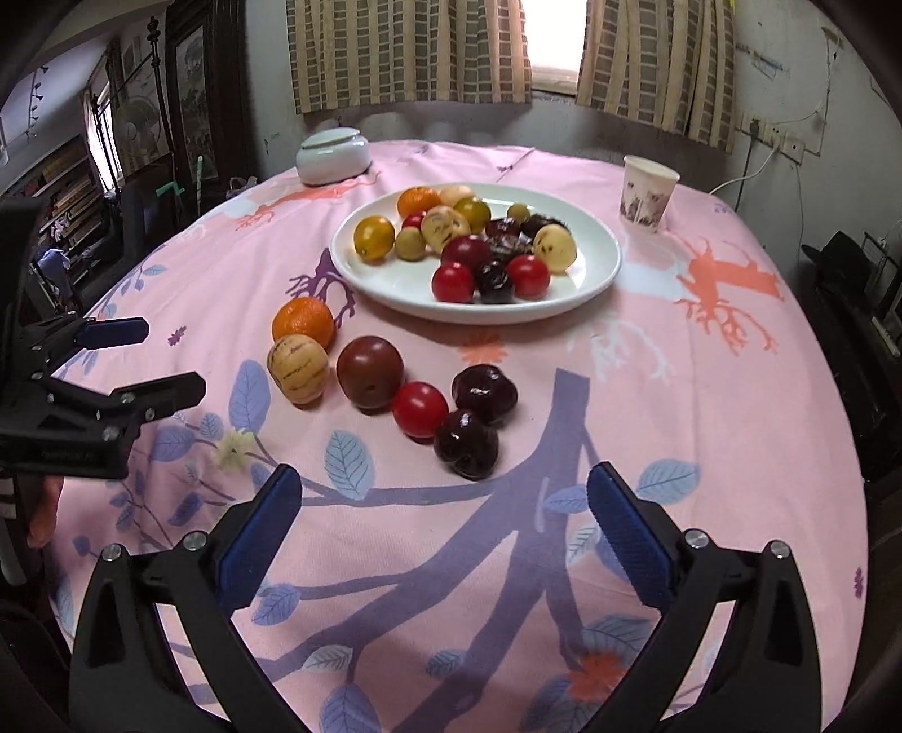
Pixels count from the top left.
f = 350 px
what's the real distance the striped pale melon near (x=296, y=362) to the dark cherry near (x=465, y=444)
About 10 centimetres.
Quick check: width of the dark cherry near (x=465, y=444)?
I'd estimate 3 centimetres.
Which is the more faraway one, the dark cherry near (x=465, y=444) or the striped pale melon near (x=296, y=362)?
I'd go with the striped pale melon.
